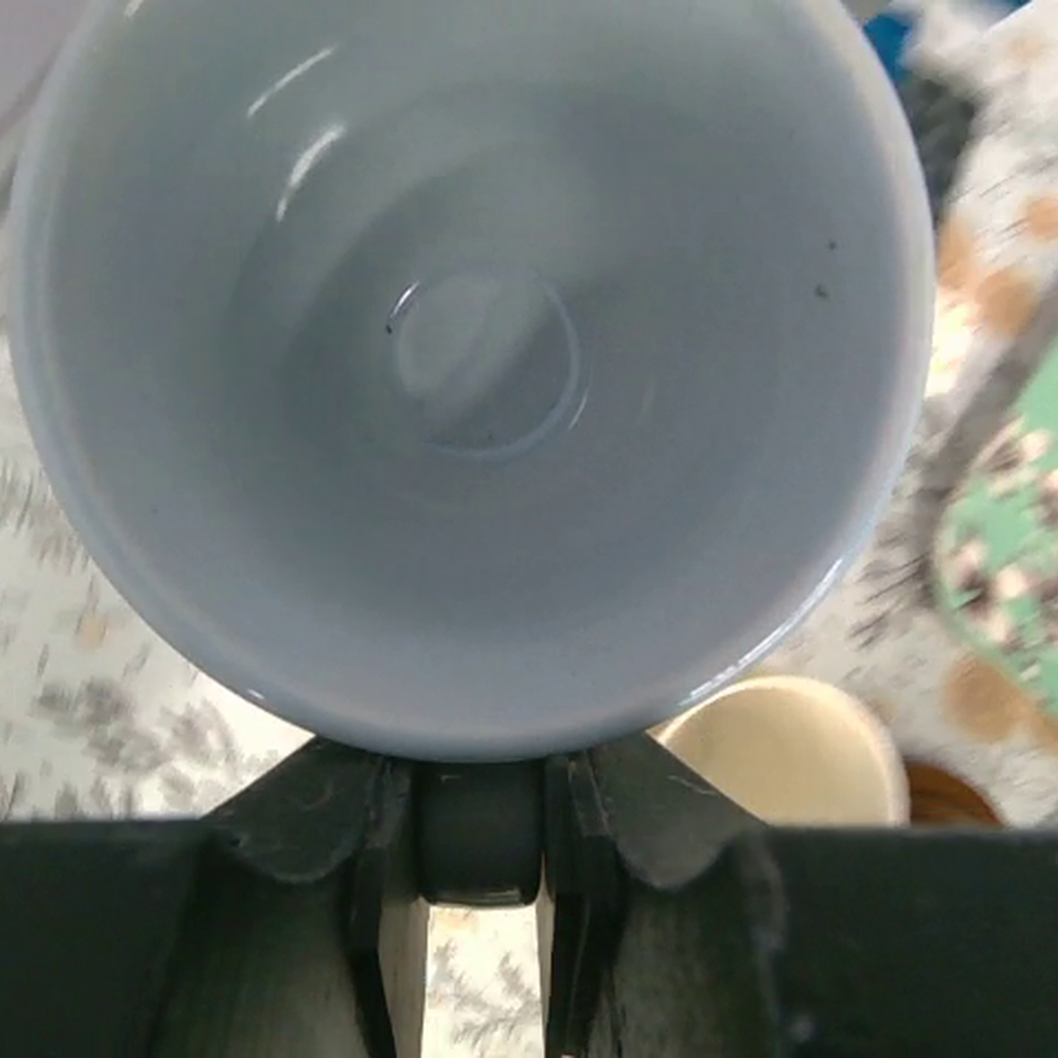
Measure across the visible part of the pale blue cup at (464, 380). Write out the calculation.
Actual span ≈ 8.6 cm
Endpoints: (18, 380), (922, 380)
Apparent span = 922 − 18 = 904 px
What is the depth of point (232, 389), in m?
0.110
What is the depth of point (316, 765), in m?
0.089
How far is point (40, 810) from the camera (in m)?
0.316
